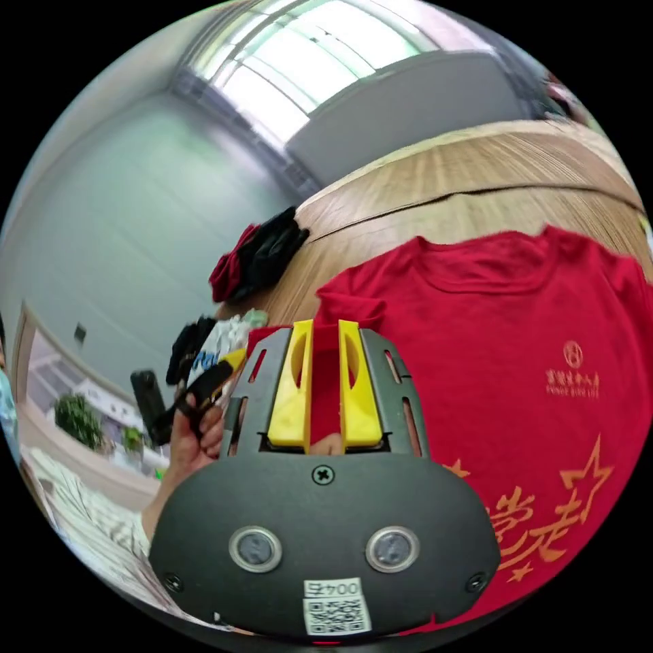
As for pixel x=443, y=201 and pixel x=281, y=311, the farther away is pixel x=281, y=311.
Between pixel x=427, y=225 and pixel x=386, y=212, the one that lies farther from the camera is pixel x=386, y=212.
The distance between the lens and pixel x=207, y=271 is one hundred thirty centimetres.
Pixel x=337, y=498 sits four centimetres from the camera.
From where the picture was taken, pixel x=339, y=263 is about forty-one centimetres away.
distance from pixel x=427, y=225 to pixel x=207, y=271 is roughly one hundred fifty-six centimetres
